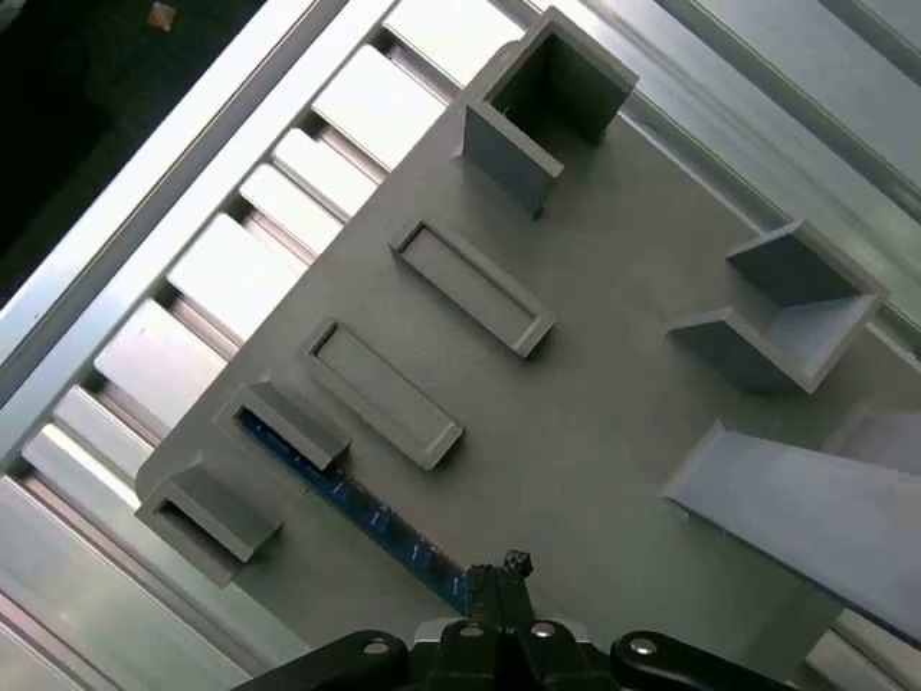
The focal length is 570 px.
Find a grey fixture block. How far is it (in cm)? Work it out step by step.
Location: (455, 267)
Edges: (405, 226), (541, 338)
Apparent size = sqrt((541 - 405)^2 + (338 - 226)^2) = 176 px
True size ≈ 5.6 cm
Distance = focal length * true size / apparent size = 570 * 5.6 / 176 = 18.1 cm
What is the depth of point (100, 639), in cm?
19.5
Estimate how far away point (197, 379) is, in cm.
19.7
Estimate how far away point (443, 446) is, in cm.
18.2
